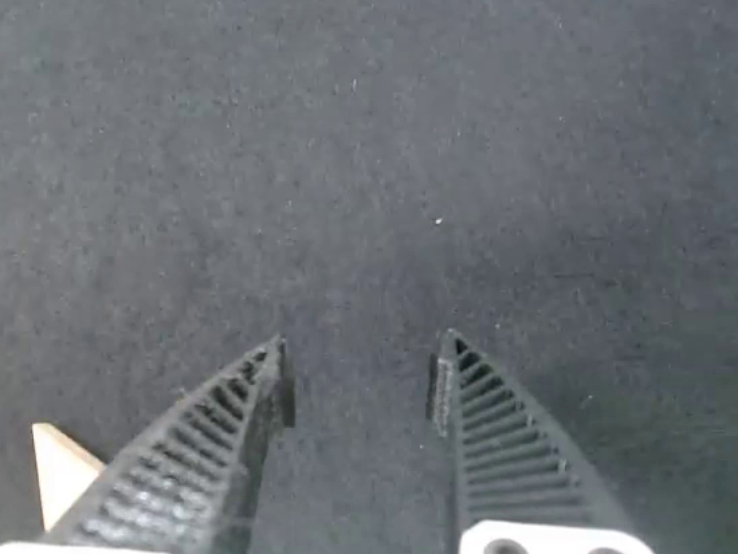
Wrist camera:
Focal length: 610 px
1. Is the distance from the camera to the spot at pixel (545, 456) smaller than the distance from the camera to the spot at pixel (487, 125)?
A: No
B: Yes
B
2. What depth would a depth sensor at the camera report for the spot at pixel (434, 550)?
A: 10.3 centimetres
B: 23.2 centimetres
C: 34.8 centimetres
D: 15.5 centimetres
D
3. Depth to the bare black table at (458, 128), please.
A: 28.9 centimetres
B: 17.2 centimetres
B
